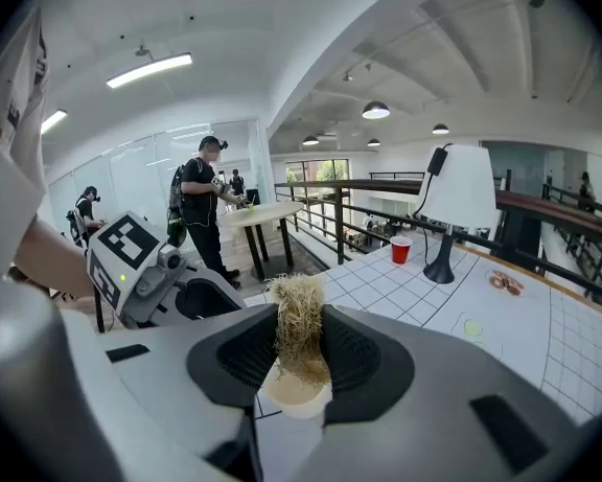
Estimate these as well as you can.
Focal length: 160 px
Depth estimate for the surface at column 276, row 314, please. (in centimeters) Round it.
Approximately 10 centimeters.

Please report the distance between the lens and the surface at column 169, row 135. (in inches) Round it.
82 inches or so.

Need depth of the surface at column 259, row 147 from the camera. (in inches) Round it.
About 110 inches.

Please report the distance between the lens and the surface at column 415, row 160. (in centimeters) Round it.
Around 441 centimeters.

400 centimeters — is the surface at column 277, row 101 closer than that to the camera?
yes

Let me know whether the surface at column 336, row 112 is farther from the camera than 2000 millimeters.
yes

